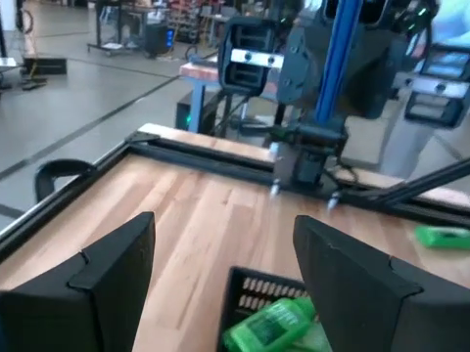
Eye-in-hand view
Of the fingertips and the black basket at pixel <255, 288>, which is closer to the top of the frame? the fingertips
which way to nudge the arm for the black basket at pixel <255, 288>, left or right right
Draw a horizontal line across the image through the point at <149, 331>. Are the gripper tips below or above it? above
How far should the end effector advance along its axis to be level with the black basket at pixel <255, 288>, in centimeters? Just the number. 19.2
